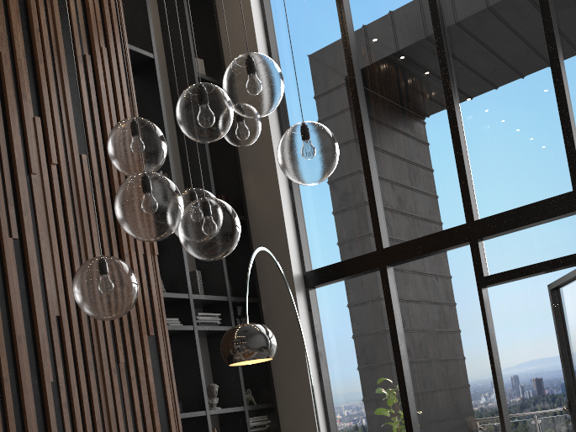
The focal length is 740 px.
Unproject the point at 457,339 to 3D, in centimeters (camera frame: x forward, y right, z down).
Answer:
(618, 143, 104)

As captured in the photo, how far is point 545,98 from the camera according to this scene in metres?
6.07

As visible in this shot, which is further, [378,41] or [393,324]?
[378,41]

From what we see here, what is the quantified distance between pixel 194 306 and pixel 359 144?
2088 millimetres

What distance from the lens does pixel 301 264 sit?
7.13 m

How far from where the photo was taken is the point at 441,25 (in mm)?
6616

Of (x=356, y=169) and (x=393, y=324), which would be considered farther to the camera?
(x=356, y=169)

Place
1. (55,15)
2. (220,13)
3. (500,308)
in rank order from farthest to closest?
(500,308)
(220,13)
(55,15)

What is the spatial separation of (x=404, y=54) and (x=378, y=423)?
326 centimetres

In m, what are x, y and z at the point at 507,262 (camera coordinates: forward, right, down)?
(6.03, 1.77, 0.38)

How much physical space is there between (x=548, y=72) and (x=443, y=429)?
2953 mm

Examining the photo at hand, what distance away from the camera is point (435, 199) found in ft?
21.3

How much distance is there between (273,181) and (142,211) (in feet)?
15.6

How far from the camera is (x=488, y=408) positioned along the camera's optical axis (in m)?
5.92

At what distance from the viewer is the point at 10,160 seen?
518cm

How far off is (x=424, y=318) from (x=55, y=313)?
311 centimetres

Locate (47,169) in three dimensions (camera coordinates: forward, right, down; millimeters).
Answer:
(5403, -1710, -320)

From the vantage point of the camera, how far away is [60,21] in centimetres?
597

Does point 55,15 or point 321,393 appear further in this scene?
point 321,393

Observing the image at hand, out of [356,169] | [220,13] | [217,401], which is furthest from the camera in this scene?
[220,13]

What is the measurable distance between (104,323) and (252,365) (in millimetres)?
2102

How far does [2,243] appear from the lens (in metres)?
4.88

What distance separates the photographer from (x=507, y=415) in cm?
580
